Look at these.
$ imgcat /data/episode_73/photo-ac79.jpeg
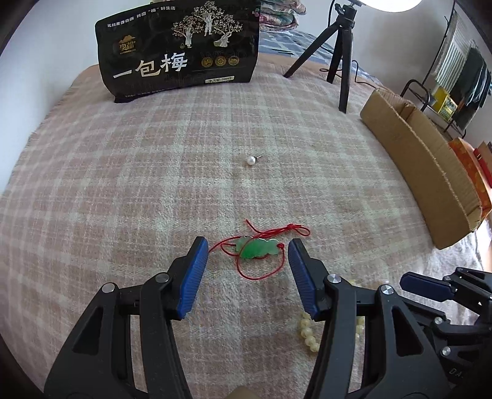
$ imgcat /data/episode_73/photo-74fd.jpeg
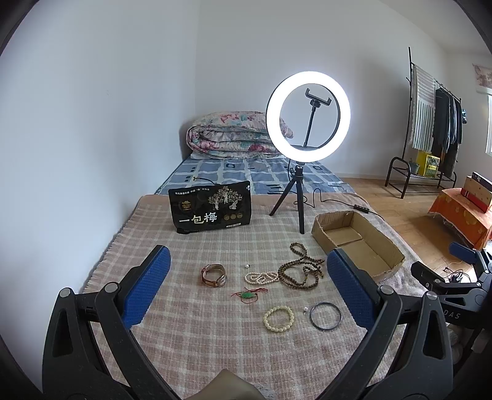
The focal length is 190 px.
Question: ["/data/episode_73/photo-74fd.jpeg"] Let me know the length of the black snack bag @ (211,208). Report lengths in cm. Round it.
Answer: approx. 23 centimetres

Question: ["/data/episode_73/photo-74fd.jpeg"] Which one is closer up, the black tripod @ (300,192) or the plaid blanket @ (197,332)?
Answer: the plaid blanket

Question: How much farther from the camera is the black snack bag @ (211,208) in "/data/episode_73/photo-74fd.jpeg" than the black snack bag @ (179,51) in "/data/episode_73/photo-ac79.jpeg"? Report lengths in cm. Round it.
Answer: 34 centimetres

